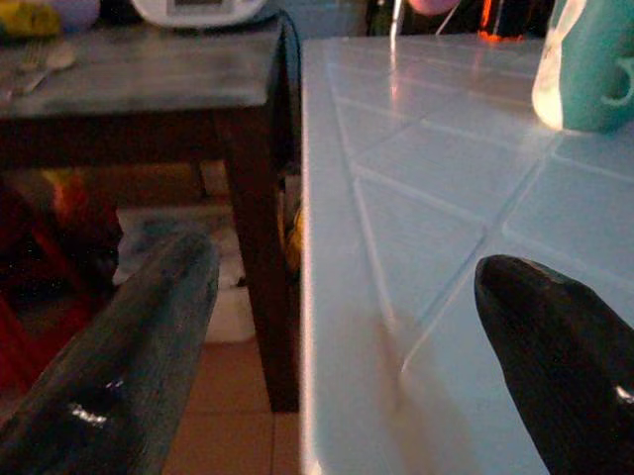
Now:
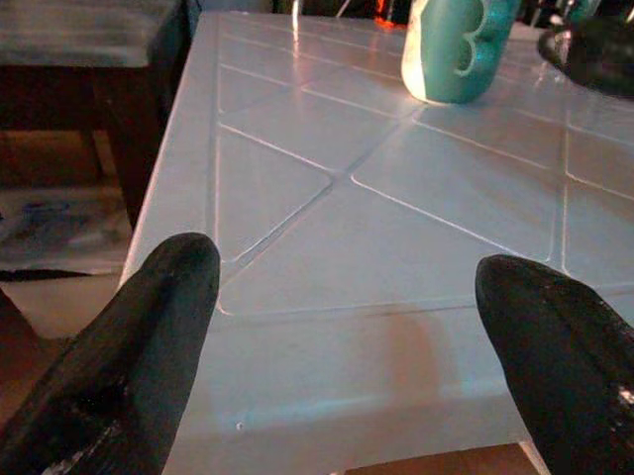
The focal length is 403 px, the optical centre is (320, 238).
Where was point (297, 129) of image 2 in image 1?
[432, 170]
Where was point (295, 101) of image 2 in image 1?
[421, 137]
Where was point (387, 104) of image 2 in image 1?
[518, 135]
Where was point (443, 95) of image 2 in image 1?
[586, 125]
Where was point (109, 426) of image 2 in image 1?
on the gripper
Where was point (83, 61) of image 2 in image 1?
[209, 102]
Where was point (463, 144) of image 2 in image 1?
[619, 182]
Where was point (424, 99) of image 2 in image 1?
[561, 128]
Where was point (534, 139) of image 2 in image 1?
out of view
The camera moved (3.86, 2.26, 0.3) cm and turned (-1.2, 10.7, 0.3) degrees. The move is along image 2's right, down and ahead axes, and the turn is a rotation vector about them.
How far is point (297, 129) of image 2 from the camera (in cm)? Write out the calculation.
Same point in image 1: (432, 170)
Lens distortion: small
Without the rotation = (432, 170) rotated by (1.2, -10.7, -0.3) degrees = (354, 163)
Shift in x = 354 - 297 = 57 px
Pixels from centre = 354 - 320 = 34 px
Depth = (focal length · move right - pixels from centre · move ahead) / shift = (403 · 3.86 - 34 · 0.3) / 57 = (1555.58 - 10.2) / 57 = 1545.38 / 57 = 27.1 cm
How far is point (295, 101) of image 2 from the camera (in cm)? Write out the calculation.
Same point in image 1: (421, 137)
Lens distortion: small
Without the rotation = (421, 137) rotated by (1.2, -10.7, -0.3) degrees = (344, 131)
Shift in x = 344 - 295 = 49 px
Pixels from centre = 344 - 320 = 24 px
Depth = (focal length · move right - pixels from centre · move ahead) / shift = (403 · 3.86 - 24 · 0.3) / 49 = (1555.58 - 7.2) / 49 = 1548.38 / 49 = 31.6 cm
